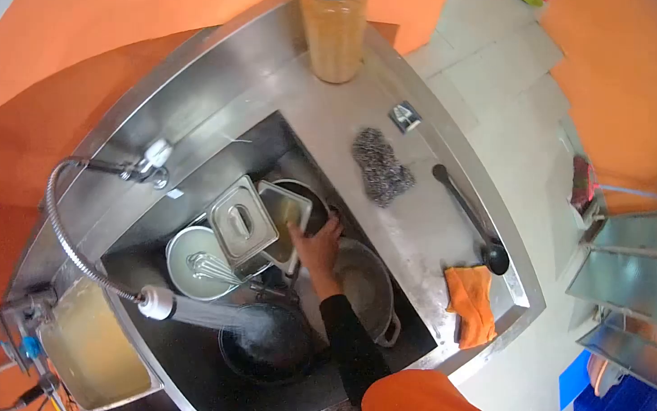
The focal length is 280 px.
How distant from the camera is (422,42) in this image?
74.5 centimetres

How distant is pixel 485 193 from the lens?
413 millimetres

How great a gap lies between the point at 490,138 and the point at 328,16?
95.8 cm

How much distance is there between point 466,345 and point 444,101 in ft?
2.775

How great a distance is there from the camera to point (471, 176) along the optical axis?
416 millimetres

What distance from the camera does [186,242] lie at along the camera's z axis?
644 mm

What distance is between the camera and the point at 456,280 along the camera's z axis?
40.5 cm

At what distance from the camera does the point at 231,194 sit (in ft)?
2.120

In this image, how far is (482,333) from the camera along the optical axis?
383 mm

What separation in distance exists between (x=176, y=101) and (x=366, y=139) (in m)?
0.335

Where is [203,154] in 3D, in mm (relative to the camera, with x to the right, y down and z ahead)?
(-218, -90, 445)

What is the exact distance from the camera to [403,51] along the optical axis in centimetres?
78.0

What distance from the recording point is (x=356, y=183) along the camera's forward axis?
1.414 feet

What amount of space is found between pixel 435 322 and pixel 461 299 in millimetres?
59

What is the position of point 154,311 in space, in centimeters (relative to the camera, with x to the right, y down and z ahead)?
(-23.9, 15.0, 30.8)

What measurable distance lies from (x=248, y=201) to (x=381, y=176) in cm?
35.3

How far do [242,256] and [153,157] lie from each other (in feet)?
1.079

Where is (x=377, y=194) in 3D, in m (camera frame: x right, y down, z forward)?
(0.074, -0.017, 0.409)
